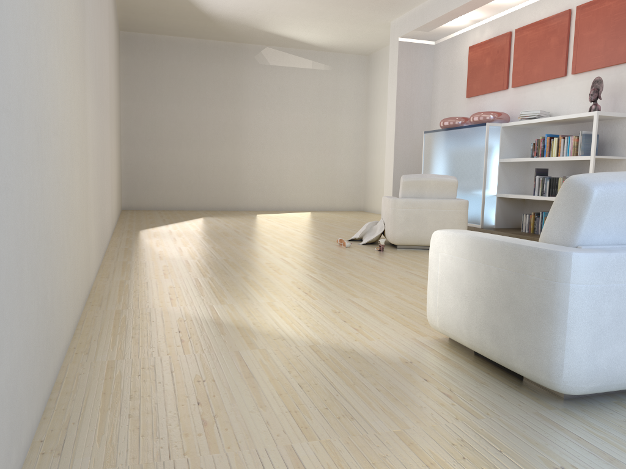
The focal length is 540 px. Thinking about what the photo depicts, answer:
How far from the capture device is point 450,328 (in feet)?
8.25

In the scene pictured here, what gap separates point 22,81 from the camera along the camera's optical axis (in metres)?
1.52

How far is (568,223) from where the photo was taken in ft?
6.58

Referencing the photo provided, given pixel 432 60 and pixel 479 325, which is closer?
pixel 479 325

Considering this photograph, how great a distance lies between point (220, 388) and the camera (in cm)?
204

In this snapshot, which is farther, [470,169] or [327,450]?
[470,169]

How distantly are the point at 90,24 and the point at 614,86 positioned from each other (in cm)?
539

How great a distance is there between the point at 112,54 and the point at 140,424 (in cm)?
665

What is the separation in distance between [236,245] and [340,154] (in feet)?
22.6

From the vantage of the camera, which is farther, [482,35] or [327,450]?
[482,35]

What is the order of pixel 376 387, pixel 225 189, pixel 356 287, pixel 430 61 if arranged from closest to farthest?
pixel 376 387 < pixel 356 287 < pixel 430 61 < pixel 225 189

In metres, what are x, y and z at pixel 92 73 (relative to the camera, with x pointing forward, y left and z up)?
(3.92, 1.60, 1.16)

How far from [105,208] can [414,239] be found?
130 inches

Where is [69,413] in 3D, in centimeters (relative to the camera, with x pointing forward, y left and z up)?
(180, 81, -59)

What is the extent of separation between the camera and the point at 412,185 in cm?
611

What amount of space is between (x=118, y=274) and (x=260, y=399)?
2656 millimetres

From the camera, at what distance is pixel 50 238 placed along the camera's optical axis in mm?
1981

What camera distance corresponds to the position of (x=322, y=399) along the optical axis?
196cm

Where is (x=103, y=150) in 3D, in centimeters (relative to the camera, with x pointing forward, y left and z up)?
(520, 201, 81)

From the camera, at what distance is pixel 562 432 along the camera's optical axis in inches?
69.0

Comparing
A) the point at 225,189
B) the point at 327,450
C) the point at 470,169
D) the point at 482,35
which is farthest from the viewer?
the point at 225,189

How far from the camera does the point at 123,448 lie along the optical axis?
1.58 metres

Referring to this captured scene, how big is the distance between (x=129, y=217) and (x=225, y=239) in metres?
3.58
